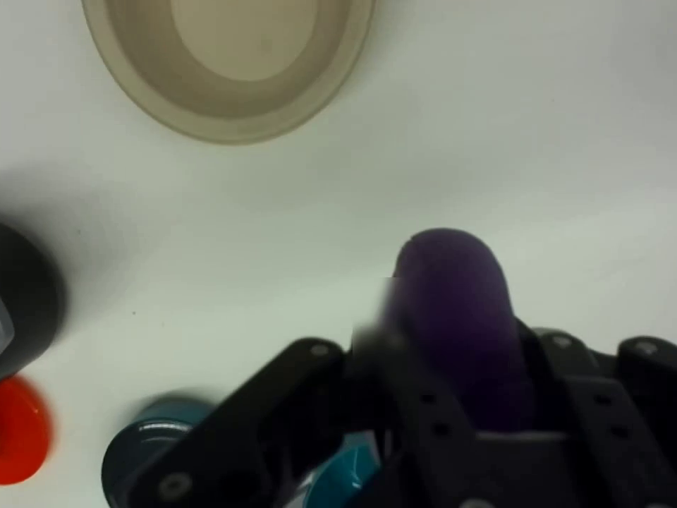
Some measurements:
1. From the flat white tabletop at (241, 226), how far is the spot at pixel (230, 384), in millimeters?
About 117 mm.
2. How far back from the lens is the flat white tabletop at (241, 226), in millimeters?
About 338 mm.
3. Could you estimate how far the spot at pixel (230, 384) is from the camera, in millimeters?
About 371 mm.
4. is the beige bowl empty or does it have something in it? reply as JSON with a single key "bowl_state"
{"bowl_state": "empty"}
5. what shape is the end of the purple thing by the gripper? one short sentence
Its end is rounded, like a dome.
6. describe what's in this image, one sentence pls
A black gripper with a dark purple object at its jaws is over a white surface, with a beige bowl at the top and black, red and teal items along the left and bottom.
